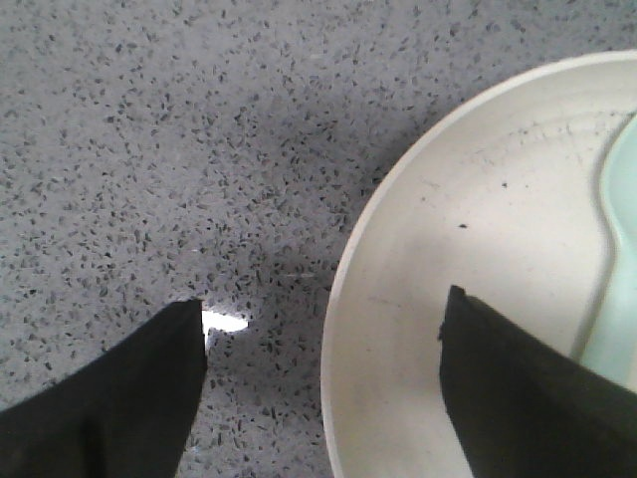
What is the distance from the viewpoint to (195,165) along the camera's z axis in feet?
0.599

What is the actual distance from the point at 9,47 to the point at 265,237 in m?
0.126

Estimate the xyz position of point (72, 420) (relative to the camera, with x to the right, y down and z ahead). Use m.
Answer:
(-0.033, 0.027, 0.065)

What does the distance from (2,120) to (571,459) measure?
21.0 centimetres

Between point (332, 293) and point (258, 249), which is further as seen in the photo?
point (258, 249)

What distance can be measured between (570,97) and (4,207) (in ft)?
0.673

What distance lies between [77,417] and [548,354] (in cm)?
7.5

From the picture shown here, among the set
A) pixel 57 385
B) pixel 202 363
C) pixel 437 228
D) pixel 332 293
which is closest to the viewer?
pixel 57 385

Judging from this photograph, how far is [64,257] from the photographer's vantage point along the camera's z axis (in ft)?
0.596

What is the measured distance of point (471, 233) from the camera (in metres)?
0.172

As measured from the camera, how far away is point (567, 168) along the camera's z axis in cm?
17.3

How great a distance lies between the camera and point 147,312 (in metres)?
0.178

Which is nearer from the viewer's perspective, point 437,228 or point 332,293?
point 332,293

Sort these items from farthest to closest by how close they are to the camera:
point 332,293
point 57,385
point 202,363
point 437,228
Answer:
1. point 437,228
2. point 332,293
3. point 202,363
4. point 57,385

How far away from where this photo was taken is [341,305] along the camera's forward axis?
0.502 feet

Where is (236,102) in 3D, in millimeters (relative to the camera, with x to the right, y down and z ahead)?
(-31, -43, 184)

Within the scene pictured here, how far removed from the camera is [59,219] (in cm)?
18.3

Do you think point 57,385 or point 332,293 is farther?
point 332,293

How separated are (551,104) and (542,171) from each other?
0.078 ft

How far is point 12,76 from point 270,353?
0.476 feet

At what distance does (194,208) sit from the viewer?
0.181 meters

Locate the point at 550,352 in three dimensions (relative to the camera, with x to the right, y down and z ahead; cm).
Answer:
(4.1, 2.4, 8.7)

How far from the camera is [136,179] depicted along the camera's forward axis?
18.3 cm
